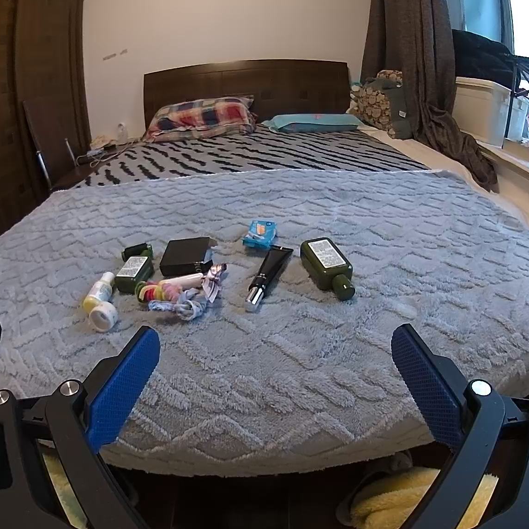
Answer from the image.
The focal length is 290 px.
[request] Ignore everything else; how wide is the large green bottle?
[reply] 0.051 m
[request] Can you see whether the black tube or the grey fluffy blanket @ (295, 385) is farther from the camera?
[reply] The black tube
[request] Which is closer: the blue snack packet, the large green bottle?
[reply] The large green bottle
